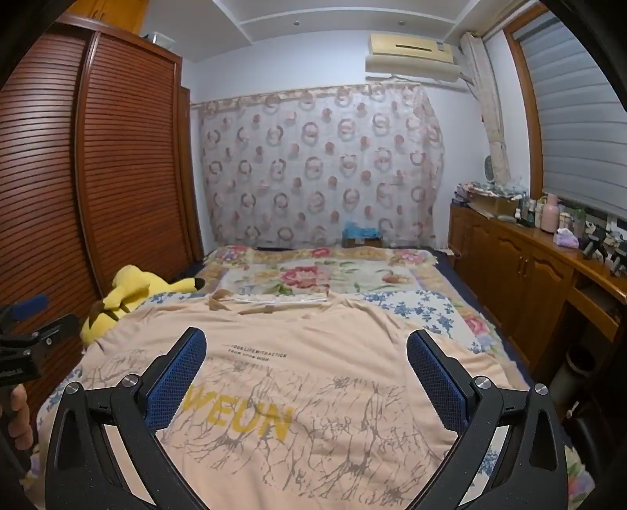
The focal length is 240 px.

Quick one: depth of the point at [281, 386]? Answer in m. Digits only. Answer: 0.28
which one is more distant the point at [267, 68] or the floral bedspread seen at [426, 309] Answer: point at [267, 68]
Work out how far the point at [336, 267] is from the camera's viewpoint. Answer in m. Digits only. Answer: 1.34
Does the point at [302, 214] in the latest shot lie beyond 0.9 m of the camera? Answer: Yep
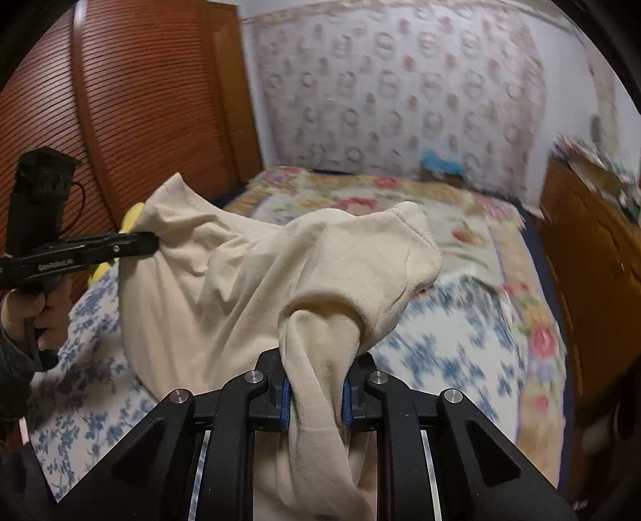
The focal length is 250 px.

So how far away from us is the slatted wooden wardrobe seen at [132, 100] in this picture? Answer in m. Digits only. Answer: 0.62
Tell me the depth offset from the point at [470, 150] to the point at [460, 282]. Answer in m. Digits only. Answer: -0.80
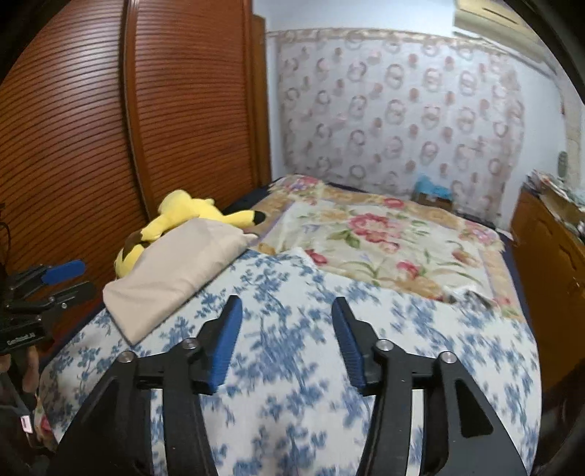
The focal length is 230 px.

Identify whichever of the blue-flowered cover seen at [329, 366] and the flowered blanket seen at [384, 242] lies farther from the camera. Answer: flowered blanket
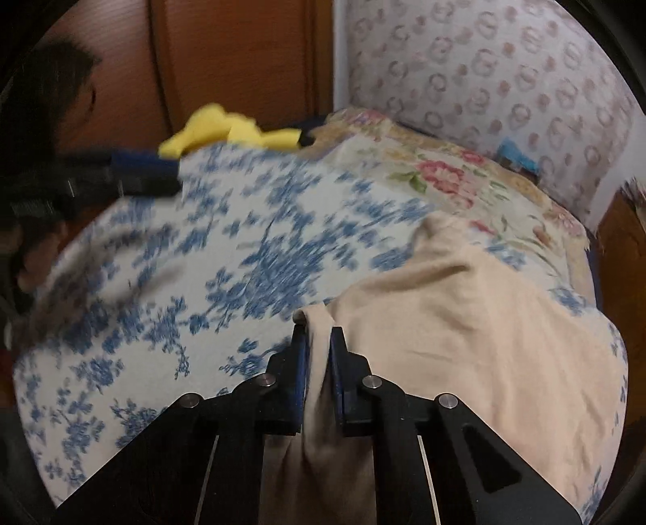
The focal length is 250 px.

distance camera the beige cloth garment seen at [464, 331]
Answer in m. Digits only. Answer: 0.13
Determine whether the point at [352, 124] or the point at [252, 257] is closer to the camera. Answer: point at [252, 257]
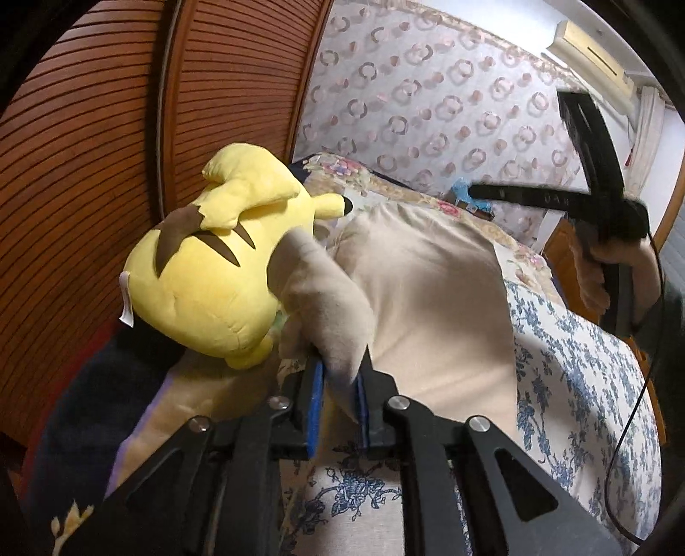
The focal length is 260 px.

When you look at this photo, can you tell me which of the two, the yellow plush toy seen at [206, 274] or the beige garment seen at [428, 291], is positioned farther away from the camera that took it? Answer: yellow plush toy
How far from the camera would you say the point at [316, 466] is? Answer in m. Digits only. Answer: 0.11
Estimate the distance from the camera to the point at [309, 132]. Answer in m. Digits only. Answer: 1.83
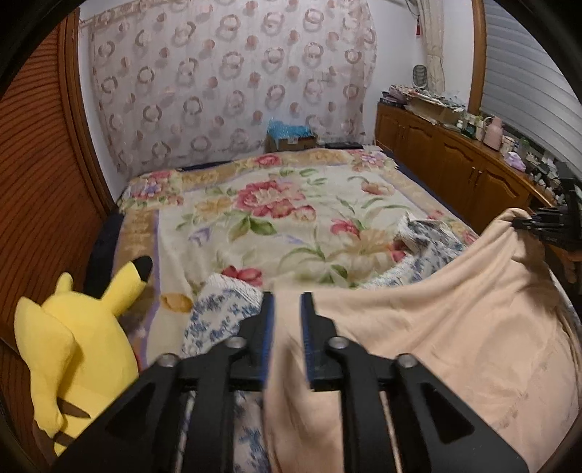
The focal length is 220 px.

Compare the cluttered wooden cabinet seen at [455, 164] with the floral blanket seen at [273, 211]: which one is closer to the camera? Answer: floral blanket
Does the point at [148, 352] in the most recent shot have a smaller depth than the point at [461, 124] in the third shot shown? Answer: Yep
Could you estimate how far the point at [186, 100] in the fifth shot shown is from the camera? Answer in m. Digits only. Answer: 0.39
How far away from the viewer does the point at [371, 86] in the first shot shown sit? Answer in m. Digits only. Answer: 1.71
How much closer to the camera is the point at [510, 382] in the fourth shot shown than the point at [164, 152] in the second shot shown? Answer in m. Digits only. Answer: 0.76
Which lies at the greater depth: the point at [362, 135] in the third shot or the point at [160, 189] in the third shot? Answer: point at [362, 135] in the third shot
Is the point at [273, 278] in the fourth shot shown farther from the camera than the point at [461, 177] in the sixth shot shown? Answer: Nope
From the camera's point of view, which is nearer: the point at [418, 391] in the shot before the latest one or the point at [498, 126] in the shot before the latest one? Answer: point at [418, 391] in the shot before the latest one
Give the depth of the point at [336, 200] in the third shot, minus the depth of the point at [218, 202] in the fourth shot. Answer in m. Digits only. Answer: 1.02
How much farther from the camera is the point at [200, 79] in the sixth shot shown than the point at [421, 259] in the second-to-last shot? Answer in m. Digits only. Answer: 1.00
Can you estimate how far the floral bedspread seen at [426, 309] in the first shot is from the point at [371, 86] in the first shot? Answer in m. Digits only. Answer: 2.14
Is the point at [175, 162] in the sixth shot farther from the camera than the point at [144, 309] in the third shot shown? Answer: Yep
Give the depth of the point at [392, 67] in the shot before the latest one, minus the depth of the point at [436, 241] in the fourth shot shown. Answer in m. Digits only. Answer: 1.20
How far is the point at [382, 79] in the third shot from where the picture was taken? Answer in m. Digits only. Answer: 1.38
